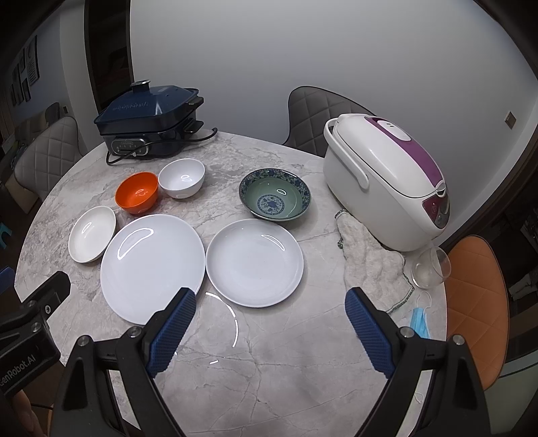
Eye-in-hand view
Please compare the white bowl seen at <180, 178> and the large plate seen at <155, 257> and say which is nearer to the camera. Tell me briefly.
The large plate, by the look of it.
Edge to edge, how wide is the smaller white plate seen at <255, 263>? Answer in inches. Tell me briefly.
About 7.0 inches across.
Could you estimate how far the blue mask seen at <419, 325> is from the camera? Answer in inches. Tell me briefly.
12.3 inches, roughly.
